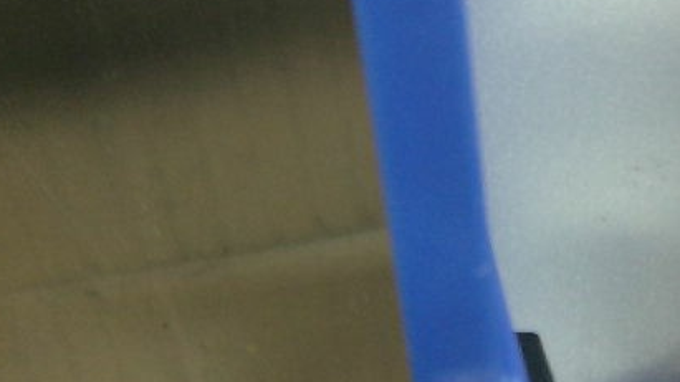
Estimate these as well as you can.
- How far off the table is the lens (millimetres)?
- 291 mm.
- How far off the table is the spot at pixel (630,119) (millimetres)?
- 0 mm.
